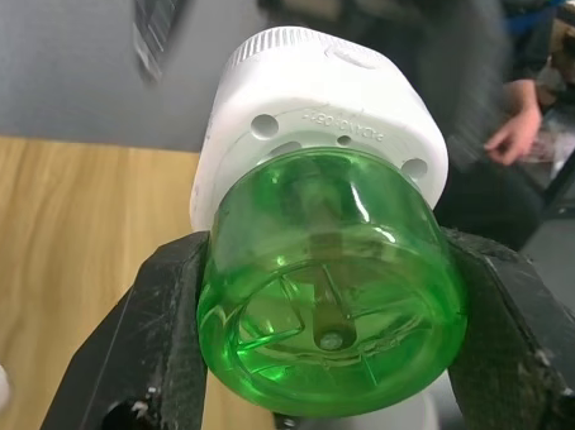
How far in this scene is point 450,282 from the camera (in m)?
0.07

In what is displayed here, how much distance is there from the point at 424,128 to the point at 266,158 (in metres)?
0.03

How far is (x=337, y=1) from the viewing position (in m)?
0.15

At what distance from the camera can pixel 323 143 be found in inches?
3.72

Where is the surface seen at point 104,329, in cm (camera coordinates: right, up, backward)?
(-2.4, -1.5, -6.5)

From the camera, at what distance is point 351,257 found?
0.238 feet

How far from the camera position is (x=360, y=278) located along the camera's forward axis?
2.94 inches

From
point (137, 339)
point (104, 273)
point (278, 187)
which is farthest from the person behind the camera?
point (104, 273)

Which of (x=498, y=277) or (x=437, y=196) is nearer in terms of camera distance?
(x=498, y=277)

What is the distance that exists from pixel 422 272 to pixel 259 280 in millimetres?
24

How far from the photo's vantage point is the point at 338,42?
112 millimetres

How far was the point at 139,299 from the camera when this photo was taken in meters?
0.07

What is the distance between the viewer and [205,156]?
0.327ft

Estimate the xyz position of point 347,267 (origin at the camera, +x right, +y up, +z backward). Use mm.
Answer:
(9, -8, -73)

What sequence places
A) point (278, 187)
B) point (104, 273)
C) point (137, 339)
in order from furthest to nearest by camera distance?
point (104, 273) > point (278, 187) > point (137, 339)

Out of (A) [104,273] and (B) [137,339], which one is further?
(A) [104,273]

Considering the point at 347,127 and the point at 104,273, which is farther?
the point at 104,273

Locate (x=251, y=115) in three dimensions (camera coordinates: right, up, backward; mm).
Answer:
(-7, 19, -94)

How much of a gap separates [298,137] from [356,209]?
24 mm

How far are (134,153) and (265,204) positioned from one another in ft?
1.60

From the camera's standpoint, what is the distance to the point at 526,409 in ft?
0.21

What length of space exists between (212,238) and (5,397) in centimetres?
28.4

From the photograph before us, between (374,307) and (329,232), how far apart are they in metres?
0.01
